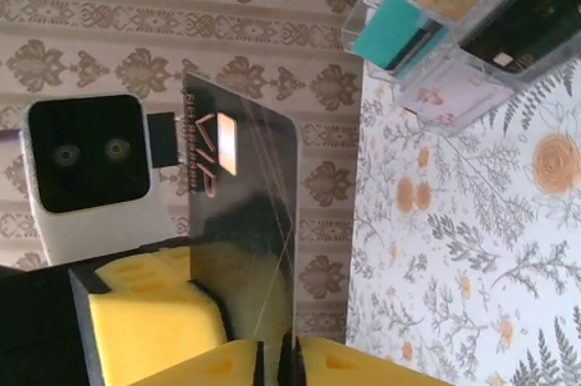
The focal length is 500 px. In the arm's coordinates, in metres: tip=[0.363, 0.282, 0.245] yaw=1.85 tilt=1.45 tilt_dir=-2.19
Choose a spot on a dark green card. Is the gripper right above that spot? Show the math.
Dark green card: at (538, 18)
Where the gripper would land: right of the picture
Error right in the picture: about -0.096 m
Error up in the picture: about 0.201 m
Picture right, in the arm's axes = (cos(yaw), sin(yaw)) = (cos(1.85), sin(1.85)) = (-0.276, 0.961)
Picture up, in the arm's axes = (-sin(yaw), cos(yaw)) = (-0.961, -0.276)
Move = error right * picture right + error up * picture up = -0.096 * (-0.276, 0.961) + 0.201 * (-0.961, -0.276) = (-0.167, -0.148) m
New position = tip + move = (0.363, 0.282) + (-0.167, -0.148) = (0.196, 0.134) m
Length of the move = sqrt((-0.167)^2 + (-0.148)^2) = 0.223 m
Lined up (within 0.02 m)? 0.223 >= 0.02, so no
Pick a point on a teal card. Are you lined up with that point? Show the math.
Teal card: at (390, 37)
Where the gripper would land: right of the picture
Error right in the picture: about -0.195 m
Error up in the picture: about 0.265 m
Picture right, in the arm's axes = (cos(yaw), sin(yaw)) = (cos(1.85), sin(1.85)) = (-0.276, 0.961)
Picture up, in the arm's axes = (-sin(yaw), cos(yaw)) = (-0.961, -0.276)
Move = error right * picture right + error up * picture up = -0.195 * (-0.276, 0.961) + 0.265 * (-0.961, -0.276) = (-0.201, -0.261) m
New position = tip + move = (0.363, 0.282) + (-0.201, -0.261) = (0.162, 0.021) m
Length of the move = sqrt((-0.201)^2 + (-0.261)^2) = 0.329 m
Lined up (within 0.02 m)? 0.329 >= 0.02, so no
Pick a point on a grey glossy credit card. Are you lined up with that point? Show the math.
Grey glossy credit card: at (243, 197)
Where the gripper would land: right of the picture
Error right in the picture: about 0.006 m, ignoring height (the point only appears left of the landing spot because of the viewpoint)
Error up in the picture: about 0.031 m
Picture right, in the arm's axes = (cos(yaw), sin(yaw)) = (cos(1.85), sin(1.85)) = (-0.276, 0.961)
Picture up, in the arm's axes = (-sin(yaw), cos(yaw)) = (-0.961, -0.276)
Move = error right * picture right + error up * picture up = 0.006 * (-0.276, 0.961) + 0.031 * (-0.961, -0.276) = (-0.031, -0.003) m
New position = tip + move = (0.363, 0.282) + (-0.031, -0.003) = (0.332, 0.279) m
Length of the move = sqrt((-0.031)^2 + (-0.003)^2) = 0.031 m
Lined up (within 0.02 m)? 0.031 >= 0.02, so no
